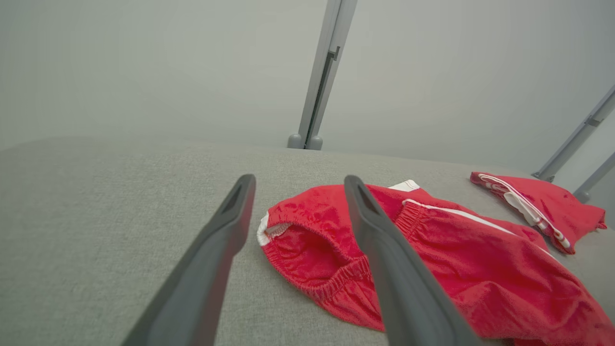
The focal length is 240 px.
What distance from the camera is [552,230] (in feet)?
1.096

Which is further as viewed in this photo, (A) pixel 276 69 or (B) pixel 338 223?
(A) pixel 276 69

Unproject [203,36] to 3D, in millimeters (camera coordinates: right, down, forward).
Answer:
(-250, -310, 566)

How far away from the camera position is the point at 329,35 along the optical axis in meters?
0.604

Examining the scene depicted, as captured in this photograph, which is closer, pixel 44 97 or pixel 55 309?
pixel 55 309

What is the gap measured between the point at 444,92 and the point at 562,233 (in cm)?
53.1

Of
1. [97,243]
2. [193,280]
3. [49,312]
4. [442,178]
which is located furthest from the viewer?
[442,178]

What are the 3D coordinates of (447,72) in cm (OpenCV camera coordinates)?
(42.2, -27.8, 70.4)

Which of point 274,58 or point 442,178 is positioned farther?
point 274,58

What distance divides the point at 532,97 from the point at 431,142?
1.231 ft

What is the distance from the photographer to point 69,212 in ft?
0.768

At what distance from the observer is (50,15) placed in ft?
1.617

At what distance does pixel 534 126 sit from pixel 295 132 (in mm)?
914

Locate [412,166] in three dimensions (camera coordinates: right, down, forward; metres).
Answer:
(0.208, 0.003, 0.466)

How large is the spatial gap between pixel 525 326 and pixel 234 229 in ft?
0.811

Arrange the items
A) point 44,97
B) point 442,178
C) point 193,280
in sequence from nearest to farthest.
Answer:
point 193,280
point 442,178
point 44,97

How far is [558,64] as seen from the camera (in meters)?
0.737

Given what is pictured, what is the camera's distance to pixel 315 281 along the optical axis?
0.665 feet

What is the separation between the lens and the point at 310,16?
57.1cm

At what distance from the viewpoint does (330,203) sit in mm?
243

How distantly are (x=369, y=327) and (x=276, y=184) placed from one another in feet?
0.652

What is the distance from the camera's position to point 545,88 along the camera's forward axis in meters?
0.785

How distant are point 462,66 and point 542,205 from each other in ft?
1.617
